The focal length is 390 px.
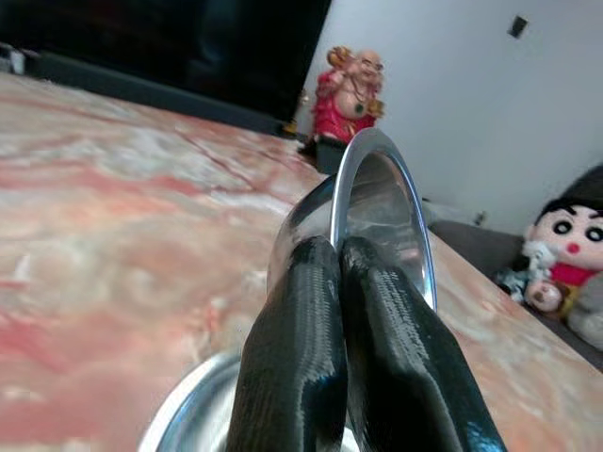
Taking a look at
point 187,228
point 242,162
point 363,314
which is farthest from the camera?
point 242,162

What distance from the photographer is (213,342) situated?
0.259 m

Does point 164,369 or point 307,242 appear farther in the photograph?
point 164,369

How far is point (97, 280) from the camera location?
0.902ft

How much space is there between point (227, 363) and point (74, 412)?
0.277 ft

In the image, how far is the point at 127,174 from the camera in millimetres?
443

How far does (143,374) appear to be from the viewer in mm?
219

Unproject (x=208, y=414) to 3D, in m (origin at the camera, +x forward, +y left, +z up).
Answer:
(0.205, 0.051, -0.101)

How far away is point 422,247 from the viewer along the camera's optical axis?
19.3 cm

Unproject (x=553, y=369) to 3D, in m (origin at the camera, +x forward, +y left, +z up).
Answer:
(0.388, -0.255, -0.147)

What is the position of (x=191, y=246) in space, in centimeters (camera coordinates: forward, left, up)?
(35.4, 10.3, -1.9)

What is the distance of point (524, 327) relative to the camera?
45.2 centimetres

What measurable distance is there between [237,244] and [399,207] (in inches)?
8.97

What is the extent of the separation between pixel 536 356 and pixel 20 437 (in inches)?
17.26

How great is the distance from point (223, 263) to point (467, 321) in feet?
0.884

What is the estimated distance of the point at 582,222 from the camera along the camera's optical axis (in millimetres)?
1073

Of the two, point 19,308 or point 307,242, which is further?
point 19,308

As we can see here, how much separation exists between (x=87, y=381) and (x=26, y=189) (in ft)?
0.752

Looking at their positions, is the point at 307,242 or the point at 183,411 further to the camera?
the point at 183,411

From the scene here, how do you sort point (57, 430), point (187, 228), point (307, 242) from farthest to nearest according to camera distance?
point (187, 228), point (57, 430), point (307, 242)

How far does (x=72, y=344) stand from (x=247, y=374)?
8.19 inches

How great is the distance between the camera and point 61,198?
1.160 ft

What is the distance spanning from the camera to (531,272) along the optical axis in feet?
3.636
